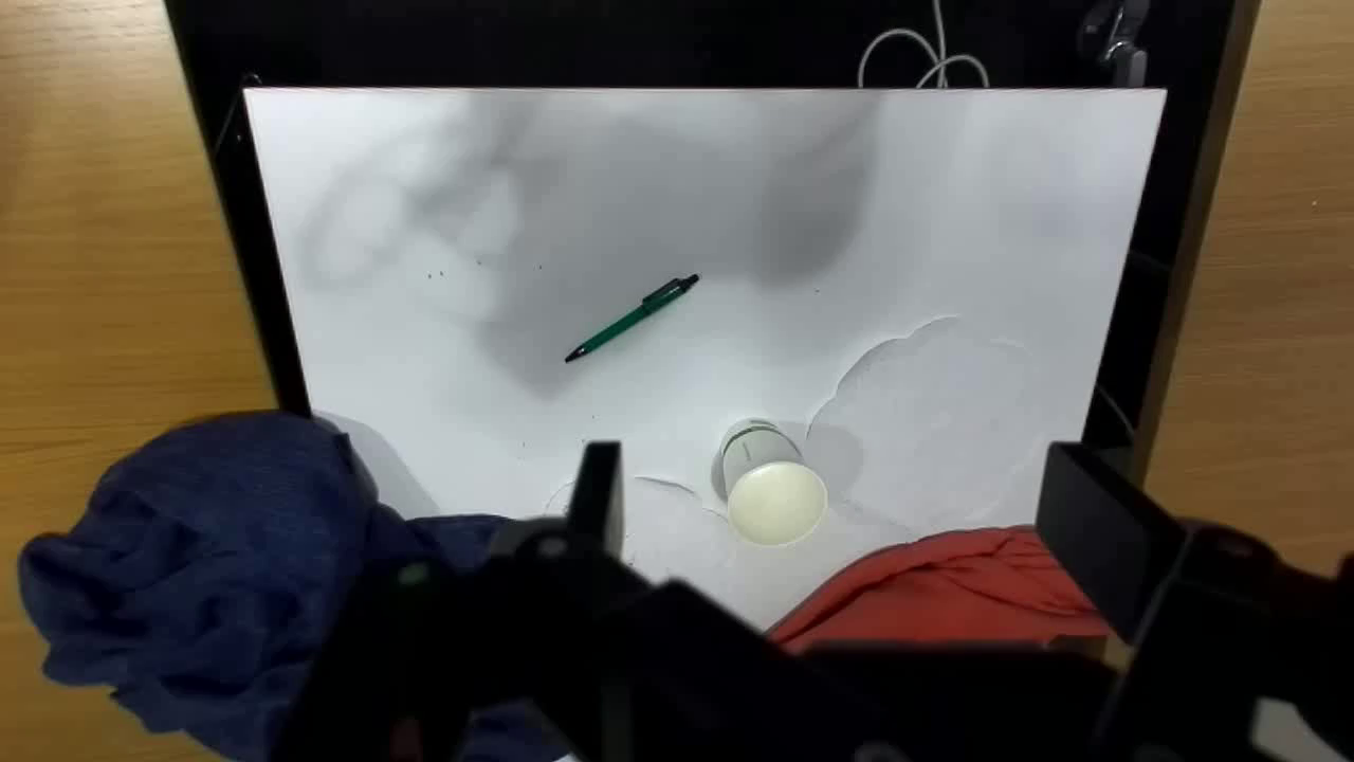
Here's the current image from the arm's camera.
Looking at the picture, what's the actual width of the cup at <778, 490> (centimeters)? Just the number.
8
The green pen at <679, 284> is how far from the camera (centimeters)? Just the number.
69
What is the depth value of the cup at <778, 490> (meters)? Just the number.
0.66
